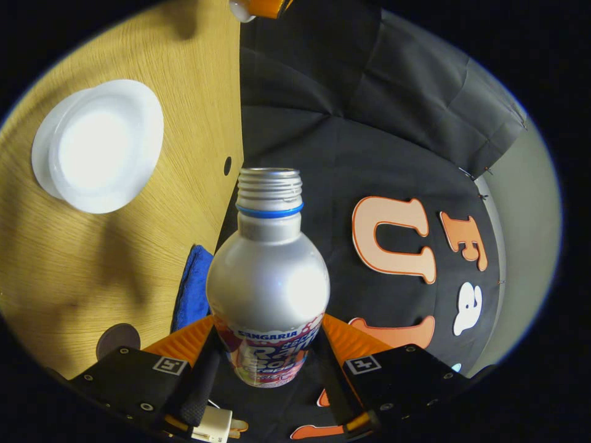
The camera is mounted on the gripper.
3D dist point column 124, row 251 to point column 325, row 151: 65.5 cm
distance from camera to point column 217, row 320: 8.1 cm
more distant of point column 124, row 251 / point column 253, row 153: Point column 253, row 153
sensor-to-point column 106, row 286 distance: 11.6 cm
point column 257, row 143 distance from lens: 64.9 cm
